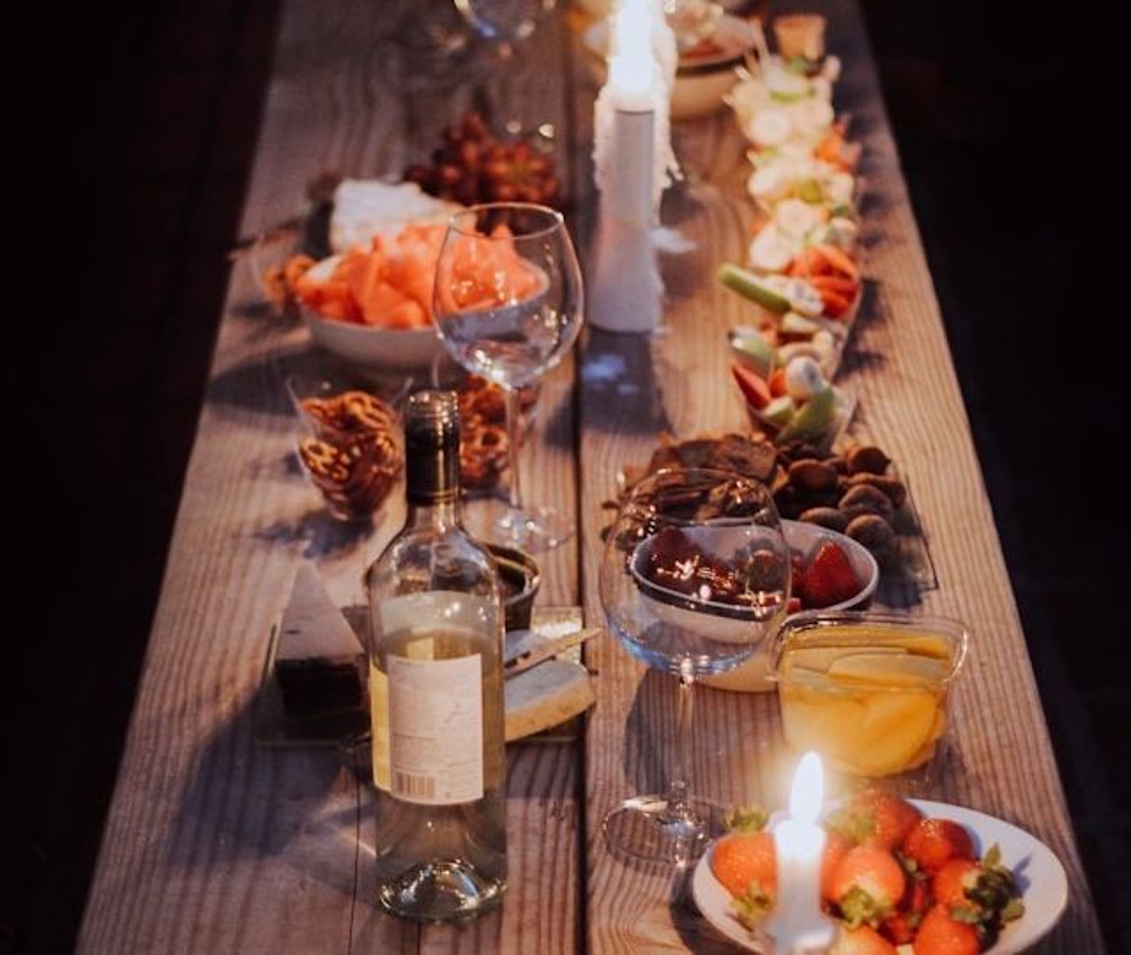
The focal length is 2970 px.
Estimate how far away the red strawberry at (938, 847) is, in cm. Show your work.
Edges: (903, 847), (974, 847)
Actual size: about 4.0 cm
Size in the image = 974 - 903 = 71 px
Distance from the camera = focal length * actual size / size in the image = 2970 * 4.0 / 71 = 167.3 cm
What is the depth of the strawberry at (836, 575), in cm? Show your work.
Edges: (829, 541), (829, 607)
Actual size: about 4.2 cm
Size in the image = 607 - 541 = 66 px
Distance from the camera = focal length * actual size / size in the image = 2970 * 4.2 / 66 = 189.0 cm
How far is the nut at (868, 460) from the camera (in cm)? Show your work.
Edges: (847, 460), (890, 460)
Actual size: about 3.1 cm
Size in the image = 890 - 847 = 43 px
Distance from the camera = focal length * actual size / size in the image = 2970 * 3.1 / 43 = 214.1 cm
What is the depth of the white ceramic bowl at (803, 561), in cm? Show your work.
Edges: (831, 529), (750, 692)
Actual size: about 11.7 cm
Size in the image = sqrt((831 - 750)^2 + (692 - 529)^2) = 182 px
Distance from the camera = focal length * actual size / size in the image = 2970 * 11.7 / 182 = 190.9 cm
